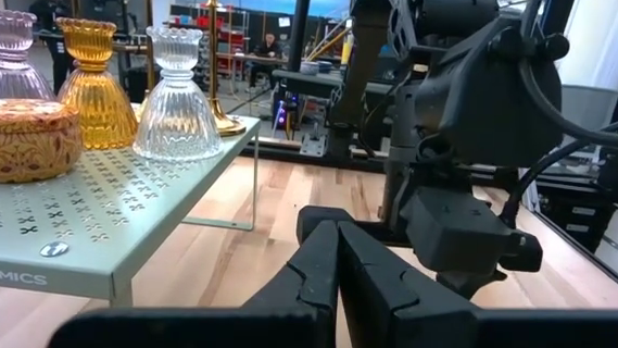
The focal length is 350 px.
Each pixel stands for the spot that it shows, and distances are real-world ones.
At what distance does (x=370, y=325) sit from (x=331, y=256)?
0.017m

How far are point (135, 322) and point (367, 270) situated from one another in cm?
4.9

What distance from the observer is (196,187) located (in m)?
0.238

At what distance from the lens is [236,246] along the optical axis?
33.8cm

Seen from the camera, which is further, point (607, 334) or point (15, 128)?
point (15, 128)

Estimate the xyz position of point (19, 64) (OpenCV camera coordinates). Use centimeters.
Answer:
(-24.4, -9.2, 29.0)

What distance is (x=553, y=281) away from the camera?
34.8cm

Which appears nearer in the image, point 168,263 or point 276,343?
point 276,343

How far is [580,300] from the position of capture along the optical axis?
32.7cm

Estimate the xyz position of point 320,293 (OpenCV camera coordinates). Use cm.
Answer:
(0.2, 2.1, 6.3)

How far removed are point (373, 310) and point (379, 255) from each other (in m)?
0.014

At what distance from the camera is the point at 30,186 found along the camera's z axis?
210 mm

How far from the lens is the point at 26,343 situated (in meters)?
0.226

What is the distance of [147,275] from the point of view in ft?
0.956

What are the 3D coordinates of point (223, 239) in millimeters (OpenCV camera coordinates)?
(-85, 65, 344)

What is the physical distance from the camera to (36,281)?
149 mm

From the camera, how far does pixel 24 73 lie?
29.1 cm

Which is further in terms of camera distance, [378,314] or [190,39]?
[190,39]

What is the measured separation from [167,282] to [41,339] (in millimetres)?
87

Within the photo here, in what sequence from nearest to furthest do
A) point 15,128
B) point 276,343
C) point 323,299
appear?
point 276,343, point 323,299, point 15,128

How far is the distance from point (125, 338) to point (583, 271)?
46.2 cm

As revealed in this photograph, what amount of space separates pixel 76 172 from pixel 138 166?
0.127 ft

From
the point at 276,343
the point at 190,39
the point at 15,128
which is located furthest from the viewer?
the point at 190,39
